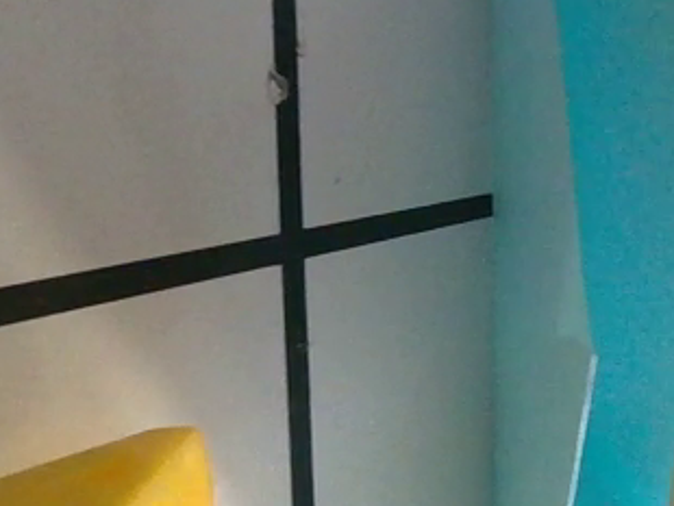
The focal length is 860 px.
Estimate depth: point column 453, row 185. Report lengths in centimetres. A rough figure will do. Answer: About 13cm.
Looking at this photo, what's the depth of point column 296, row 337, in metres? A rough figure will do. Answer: I'd estimate 0.12m.
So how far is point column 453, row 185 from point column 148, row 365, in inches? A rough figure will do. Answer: It comes to 2in.
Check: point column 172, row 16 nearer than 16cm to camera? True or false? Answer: True.
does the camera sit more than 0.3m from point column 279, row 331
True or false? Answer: False.
